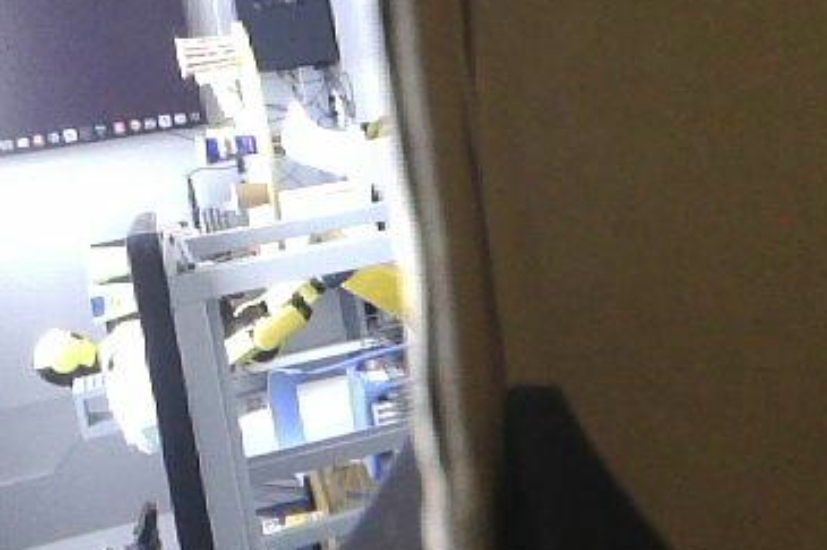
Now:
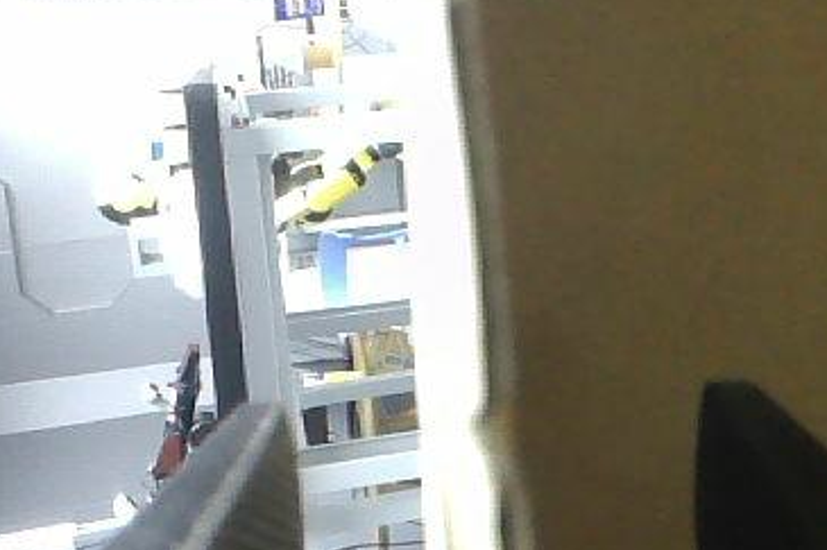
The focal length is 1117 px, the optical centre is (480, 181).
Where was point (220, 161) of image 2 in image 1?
[168, 309]
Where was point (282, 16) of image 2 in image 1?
[214, 159]
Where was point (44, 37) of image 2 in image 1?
out of view
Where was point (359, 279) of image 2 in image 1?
[311, 415]
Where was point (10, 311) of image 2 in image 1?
out of view
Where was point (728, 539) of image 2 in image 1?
on the gripper
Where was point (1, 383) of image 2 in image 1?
out of view
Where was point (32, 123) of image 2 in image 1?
out of view
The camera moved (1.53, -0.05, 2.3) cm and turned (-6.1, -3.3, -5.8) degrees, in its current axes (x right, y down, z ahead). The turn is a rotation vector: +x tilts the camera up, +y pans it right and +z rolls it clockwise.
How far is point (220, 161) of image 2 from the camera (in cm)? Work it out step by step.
Same point in image 1: (168, 309)
Lens distortion: small
Without the rotation = (168, 309) rotated by (6.1, 3.3, 5.8) degrees = (233, 160)
Parallax in x = 233 - 220 = 13 px
Pixels from centre = 233 - 480 = -247 px
Depth = (focal length · move right - pixels from centre · move ahead) / parallax = (1117 · 1.53 - (-247) · 2.3) / 13 = (1709.01 - (-568.1)) / 13 = 2277.11 / 13 = 175.2 cm
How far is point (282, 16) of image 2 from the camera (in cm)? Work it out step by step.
Same point in image 1: (214, 159)
Lens distortion: small
Without the rotation = (214, 159) rotated by (6.1, 3.3, 5.8) degrees = (289, 17)
Parallax in x = 289 - 282 = 7 px, too small to triangulate
Depth ≈ 415.2 cm
